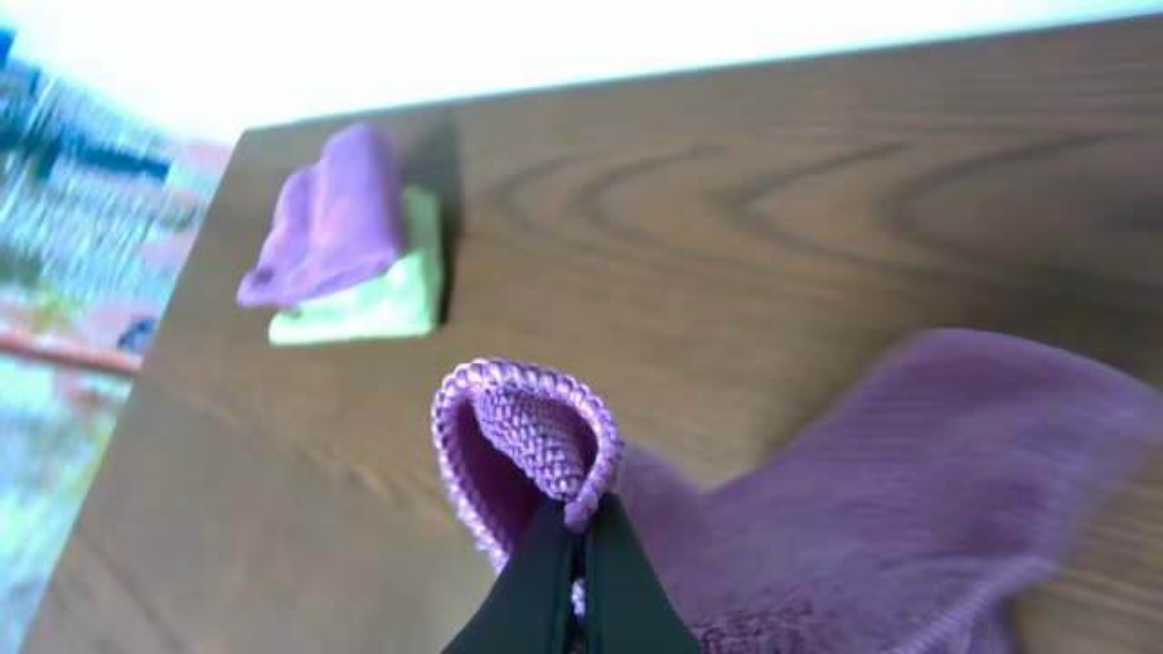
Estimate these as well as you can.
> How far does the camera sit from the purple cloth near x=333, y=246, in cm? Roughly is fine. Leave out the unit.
47
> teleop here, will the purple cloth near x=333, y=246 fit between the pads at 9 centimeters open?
No
